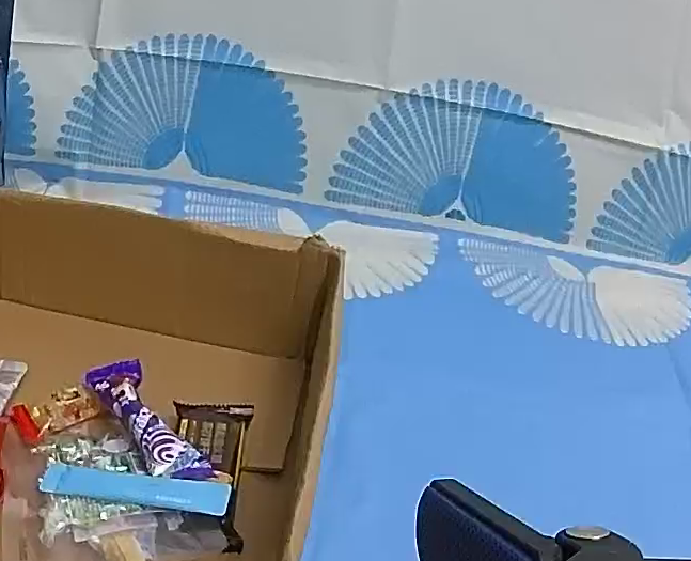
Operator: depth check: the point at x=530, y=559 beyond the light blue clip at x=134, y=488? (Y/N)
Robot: N
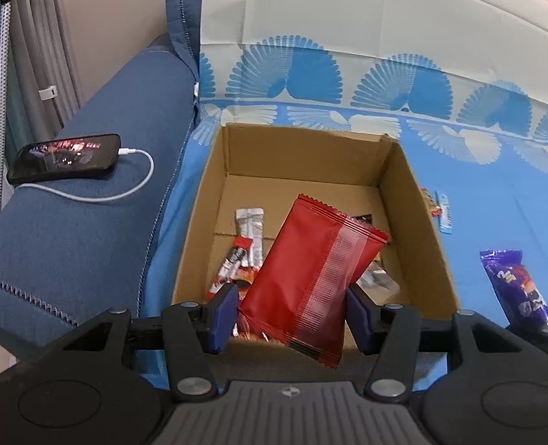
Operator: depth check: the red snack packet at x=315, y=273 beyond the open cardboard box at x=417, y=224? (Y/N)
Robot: N
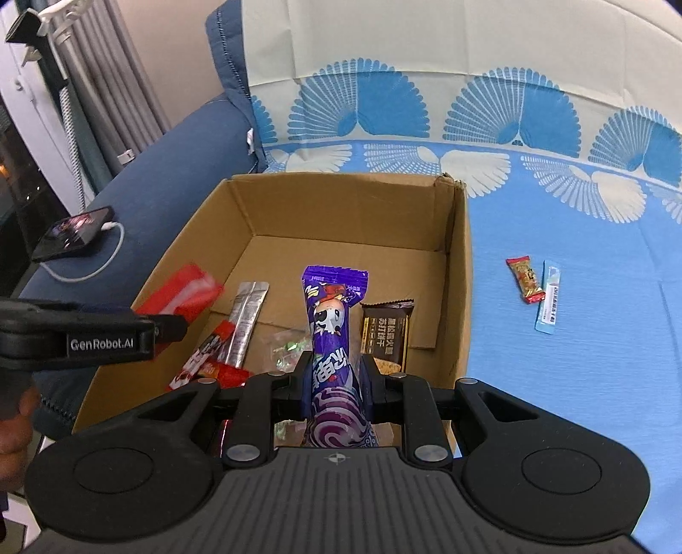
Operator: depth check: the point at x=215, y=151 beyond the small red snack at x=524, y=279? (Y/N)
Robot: Y
